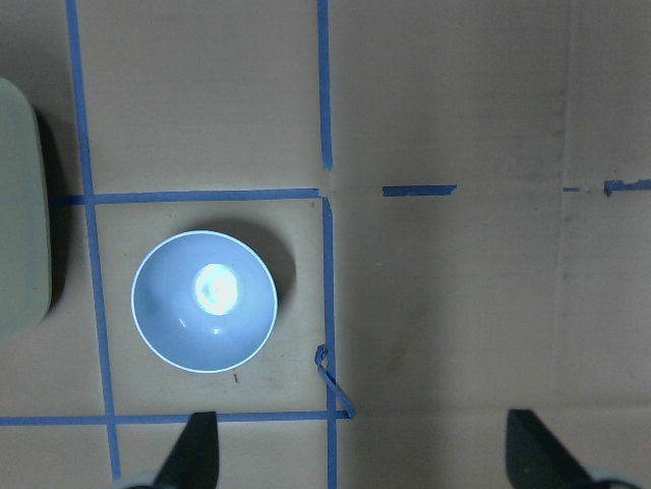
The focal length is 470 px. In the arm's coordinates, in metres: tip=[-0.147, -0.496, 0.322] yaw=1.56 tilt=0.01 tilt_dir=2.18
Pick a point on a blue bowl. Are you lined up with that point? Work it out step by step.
Blue bowl: at (204, 300)
Spot straight below the gripper: (340, 269)
Error right in the picture: about -0.139 m
Error up in the picture: about -0.029 m
Picture right, in the arm's axes = (cos(yaw), sin(yaw)) = (cos(1.56), sin(1.56)) = (0.011, 1.000)
Picture up, in the arm's axes = (-sin(yaw), cos(yaw)) = (-1.000, 0.011)
Move = error right * picture right + error up * picture up = -0.139 * (0.011, 1.000) + (-0.029) * (-1.000, 0.011) = (0.027, -0.139) m
New position = tip + move = (-0.147, -0.496) + (0.027, -0.139) = (-0.120, -0.635) m
Length of the move = sqrt(0.027^2 + (-0.139)^2) = 0.142 m
Lined up (within 0.02 m)? 0.142 >= 0.02, so no
